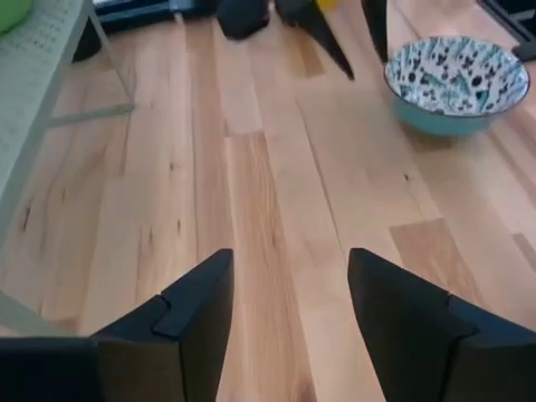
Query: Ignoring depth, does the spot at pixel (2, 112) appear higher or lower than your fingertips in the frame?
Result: higher
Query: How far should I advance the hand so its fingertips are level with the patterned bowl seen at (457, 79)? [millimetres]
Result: 295
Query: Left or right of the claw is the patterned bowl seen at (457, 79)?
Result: right
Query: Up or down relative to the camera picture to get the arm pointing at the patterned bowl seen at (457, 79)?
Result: up
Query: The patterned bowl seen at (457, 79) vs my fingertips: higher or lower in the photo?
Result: higher
